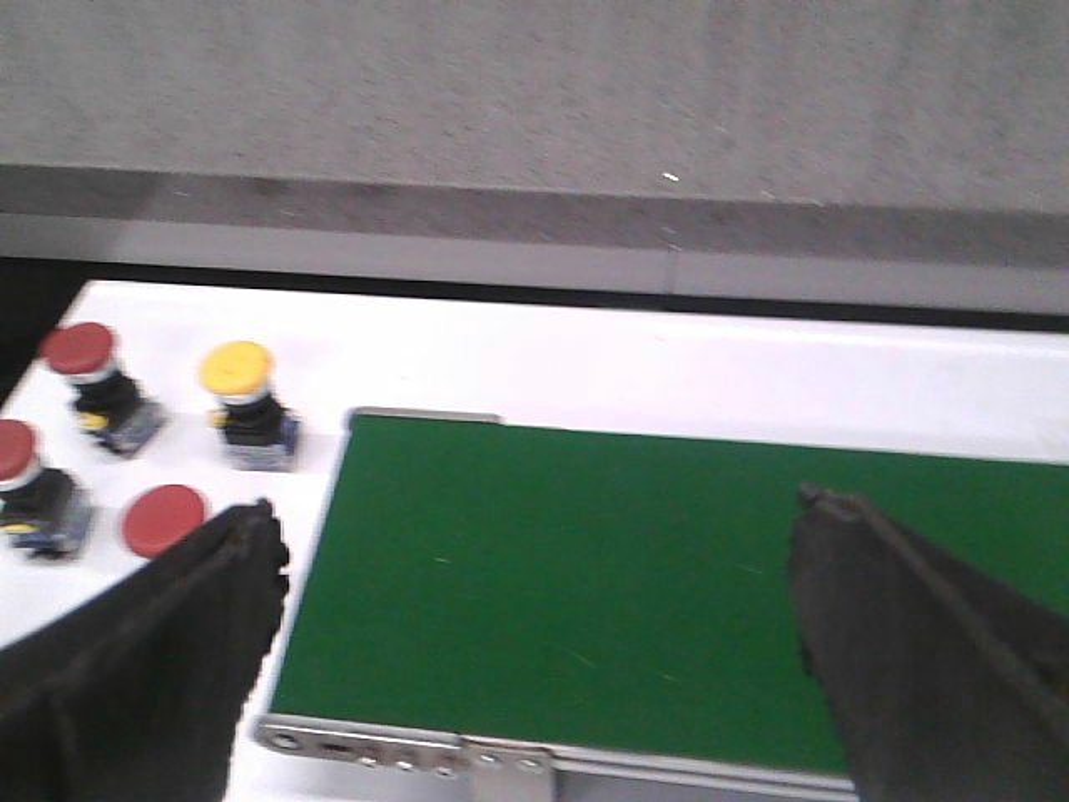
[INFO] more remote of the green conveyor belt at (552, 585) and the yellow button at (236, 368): yellow button
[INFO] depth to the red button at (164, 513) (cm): 36.6
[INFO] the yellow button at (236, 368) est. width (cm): 3.5
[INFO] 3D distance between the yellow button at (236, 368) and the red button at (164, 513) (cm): 9.0
